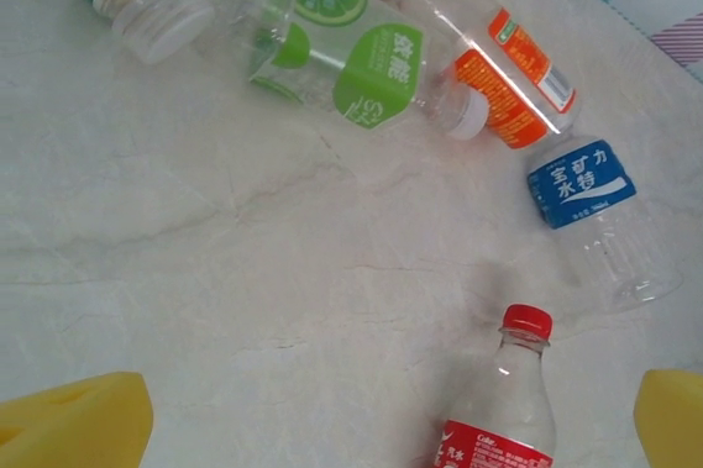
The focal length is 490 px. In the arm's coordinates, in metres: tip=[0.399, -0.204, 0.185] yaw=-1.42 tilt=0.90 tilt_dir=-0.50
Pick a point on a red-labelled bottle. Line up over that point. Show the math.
Red-labelled bottle: pixel (494, 441)
Going straight down, the gripper lands at: (173, 355)
Gap right in the picture ≈ 0.153 m
Gap up in the picture ≈ -0.047 m
Picture right, in the arm's axes = (cos(yaw), sin(yaw)) = (cos(-1.42), sin(-1.42)) = (0.150, -0.989)
Picture up, in the arm's axes = (-sin(yaw), cos(yaw)) = (0.989, 0.150)
Move = gap right × picture right + gap up × picture up = 0.153 × (0.150, -0.989) + (-0.047) × (0.989, 0.150) = (-0.024, -0.158) m
Goal = tip + move = (0.399, -0.204) + (-0.024, -0.158) = (0.375, -0.362) m
Distance to move = √((-0.024)² + (-0.158)²) = 0.160 m
Lined up before moving (within 0.02 m)? 0.160 ≥ 0.02, so no
